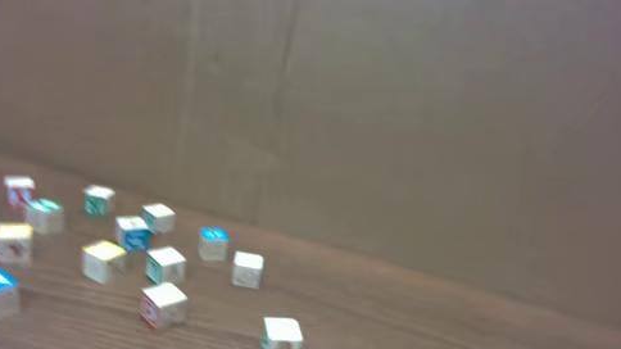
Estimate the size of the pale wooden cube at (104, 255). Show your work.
Actual size ≈ 4.6 cm
Edges: (104, 240), (104, 282)
Size in pixels = 282 - 240 = 42 px
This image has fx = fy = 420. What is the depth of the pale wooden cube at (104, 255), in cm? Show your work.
Distance from the camera = focal length × actual size / size in pixels = 420 × 4.6 / 42 = 46.0 cm
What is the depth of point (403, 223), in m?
0.610
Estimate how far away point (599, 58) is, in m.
0.490
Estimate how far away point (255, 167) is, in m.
0.632
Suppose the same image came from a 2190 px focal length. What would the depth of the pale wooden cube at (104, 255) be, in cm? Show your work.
Distance from the camera = focal length × actual size / size in pixels = 2190 × 4.6 / 42 = 239.9 cm
